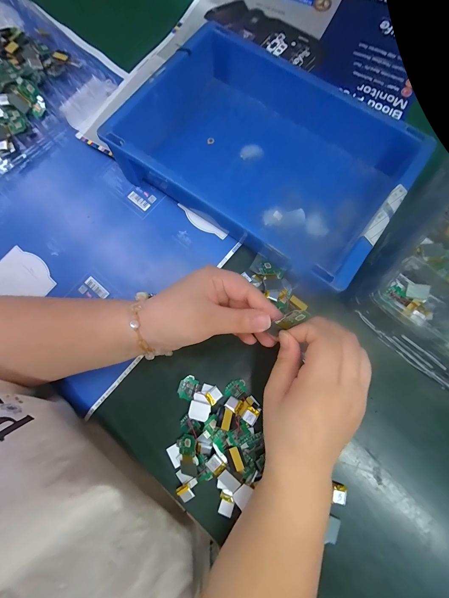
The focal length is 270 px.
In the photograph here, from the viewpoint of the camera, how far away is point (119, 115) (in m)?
0.291

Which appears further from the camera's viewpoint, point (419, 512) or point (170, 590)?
point (419, 512)

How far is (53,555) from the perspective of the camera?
170 mm

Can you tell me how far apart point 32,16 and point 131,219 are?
0.388 meters

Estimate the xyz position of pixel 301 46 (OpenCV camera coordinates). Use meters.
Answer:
(0.118, -0.385, 0.406)

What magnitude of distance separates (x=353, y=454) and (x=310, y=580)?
11.5 cm

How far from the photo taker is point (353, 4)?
41.3cm

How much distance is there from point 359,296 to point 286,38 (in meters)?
0.425

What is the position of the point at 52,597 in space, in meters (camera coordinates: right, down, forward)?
(-0.098, 0.171, 0.152)

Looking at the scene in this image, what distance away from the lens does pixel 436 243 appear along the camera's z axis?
0.911 feet

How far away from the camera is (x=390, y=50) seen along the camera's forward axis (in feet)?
1.312

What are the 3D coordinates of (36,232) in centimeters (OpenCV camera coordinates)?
(-23.7, -8.4, 33.6)

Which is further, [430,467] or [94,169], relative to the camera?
[94,169]

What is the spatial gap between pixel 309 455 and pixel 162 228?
28.5cm

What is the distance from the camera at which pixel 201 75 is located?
1.134 feet

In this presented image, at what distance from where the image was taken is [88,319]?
0.246m

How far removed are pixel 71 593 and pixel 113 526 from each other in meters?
0.040

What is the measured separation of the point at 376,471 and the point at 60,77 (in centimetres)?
63.3

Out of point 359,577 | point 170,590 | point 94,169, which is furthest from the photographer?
point 94,169

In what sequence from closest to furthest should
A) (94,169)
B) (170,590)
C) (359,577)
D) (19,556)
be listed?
(19,556), (170,590), (359,577), (94,169)

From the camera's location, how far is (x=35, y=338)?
0.252 m

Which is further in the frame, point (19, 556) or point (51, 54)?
point (51, 54)

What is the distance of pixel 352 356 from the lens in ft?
0.672
